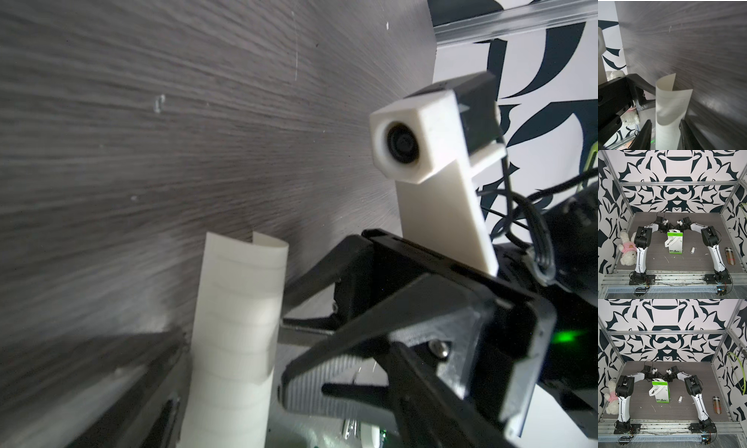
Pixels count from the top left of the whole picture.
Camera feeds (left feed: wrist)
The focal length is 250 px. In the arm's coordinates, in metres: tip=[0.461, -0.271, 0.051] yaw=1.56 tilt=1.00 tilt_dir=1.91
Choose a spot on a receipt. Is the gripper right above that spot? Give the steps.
Receipt: at (235, 342)
Spot straight below the gripper: (284, 356)
Offset right in the picture ≈ -0.009 m
Offset up in the picture ≈ 0.005 m
Picture right, in the arm's axes = (cos(yaw), sin(yaw)) = (cos(1.56), sin(1.56)) = (0.011, 1.000)
Picture up, in the arm's axes = (-sin(yaw), cos(yaw)) = (-1.000, 0.011)
Move = offset right × picture right + offset up × picture up = -0.009 × (0.011, 1.000) + 0.005 × (-1.000, 0.011) = (-0.005, -0.009) m
New position = tip + move = (0.461, -0.271) + (-0.005, -0.009) = (0.456, -0.280) m
Distance to move = √((-0.005)² + (-0.009)²) = 0.010 m
Lined up (within 0.02 m)? 0.010 < 0.02, so yes
